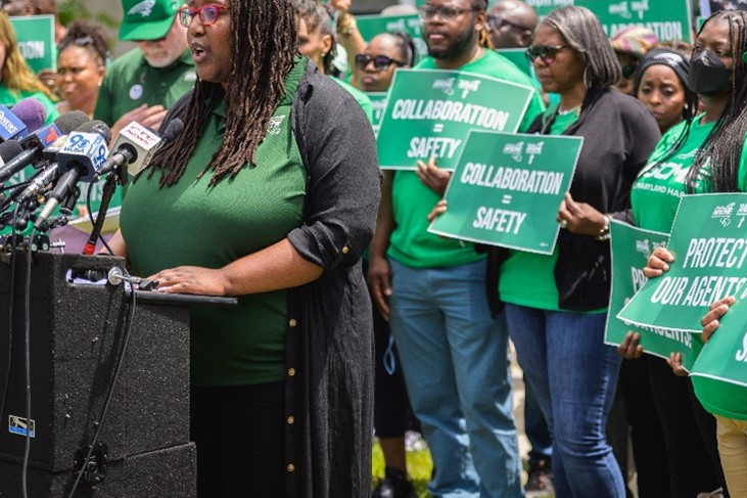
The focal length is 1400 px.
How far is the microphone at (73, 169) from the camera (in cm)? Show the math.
Edges: (106, 125), (34, 226)
Actual size across the view: about 31.3 cm
Apparent size = sqrt((106 - 34)^2 + (226 - 125)^2) = 124 px
Distance = focal length * actual size / apparent size = 1400 * 31.3 / 124 = 353.4 cm
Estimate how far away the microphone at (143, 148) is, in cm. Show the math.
Edges: (99, 172), (181, 121)
Actual size across the view: about 26.4 cm
Apparent size = sqrt((181 - 99)^2 + (172 - 121)^2) = 97 px
Distance = focal length * actual size / apparent size = 1400 * 26.4 / 97 = 381.0 cm
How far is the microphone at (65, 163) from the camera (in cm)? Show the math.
Edges: (3, 165), (116, 165)
Actual size across the view: about 28.2 cm
Apparent size = 116 - 3 = 113 px
Distance = focal length * actual size / apparent size = 1400 * 28.2 / 113 = 349.4 cm
